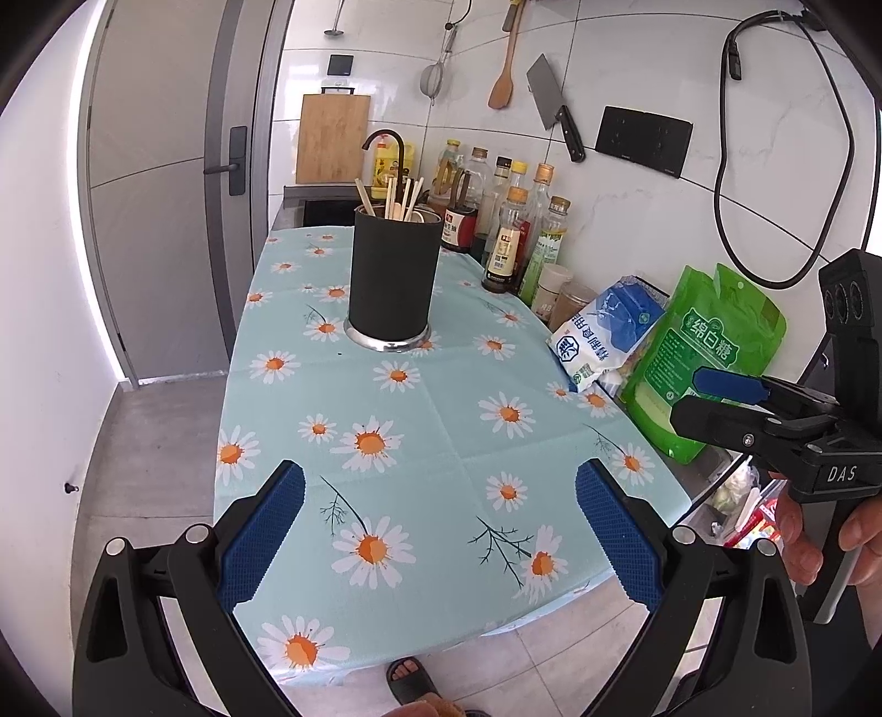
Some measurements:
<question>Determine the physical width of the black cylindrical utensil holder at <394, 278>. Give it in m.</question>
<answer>0.101 meters wide.</answer>
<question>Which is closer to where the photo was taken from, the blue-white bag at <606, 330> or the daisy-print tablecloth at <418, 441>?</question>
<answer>Should be the daisy-print tablecloth.</answer>
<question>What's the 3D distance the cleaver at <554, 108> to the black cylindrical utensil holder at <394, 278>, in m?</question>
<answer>Approximately 0.491 meters.</answer>
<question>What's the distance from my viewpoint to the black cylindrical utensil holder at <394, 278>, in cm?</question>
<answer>The black cylindrical utensil holder at <394, 278> sits about 37.4 centimeters away.</answer>
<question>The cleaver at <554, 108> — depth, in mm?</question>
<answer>Maybe 485 millimeters.</answer>
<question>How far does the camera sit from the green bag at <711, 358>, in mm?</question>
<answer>The green bag at <711, 358> sits about 306 millimeters away.</answer>
